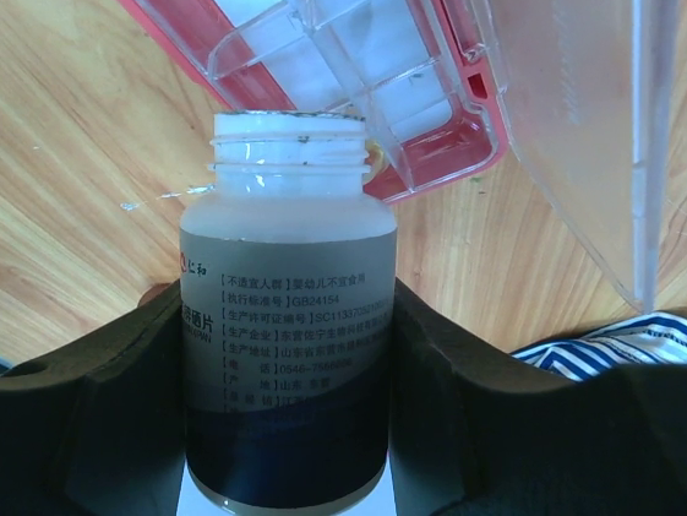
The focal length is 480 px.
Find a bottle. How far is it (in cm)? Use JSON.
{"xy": [287, 249], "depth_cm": 8.9}
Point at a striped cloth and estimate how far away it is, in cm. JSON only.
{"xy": [654, 338], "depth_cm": 29.0}
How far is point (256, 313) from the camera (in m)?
0.092
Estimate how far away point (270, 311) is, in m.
0.091
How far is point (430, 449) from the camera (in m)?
0.077
